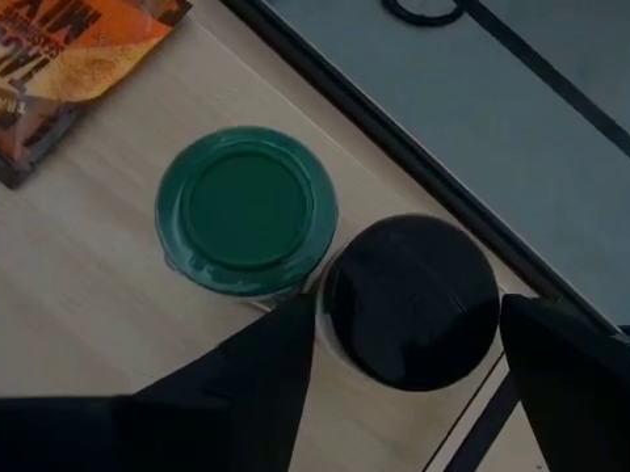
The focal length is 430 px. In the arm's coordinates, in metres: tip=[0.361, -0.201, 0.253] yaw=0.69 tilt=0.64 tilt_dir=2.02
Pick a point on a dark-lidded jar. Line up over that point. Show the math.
Dark-lidded jar: at (410, 302)
Where the gripper would land: (408, 311)
Gap right in the picture ≈ -0.004 m
Gap up in the picture ≈ 0.000 m
Picture right, in the arm's axes = (cos(yaw), sin(yaw)) = (cos(0.69), sin(0.69)) = (0.771, 0.637)
Picture up, in the arm's axes = (-sin(yaw), cos(yaw)) = (-0.637, 0.771)
Move = gap right * picture right + gap up * picture up = -0.004 * (0.771, 0.637) + 0.000 * (-0.637, 0.771) = (-0.003, -0.003) m
Goal = tip + move = (0.361, -0.201) + (-0.003, -0.003) = (0.358, -0.204) m
Length of the move = sqrt((-0.003)^2 + (-0.003)^2) = 0.004 m
Lined up before the move (within 0.02 m)? 0.004 < 0.02, so yes
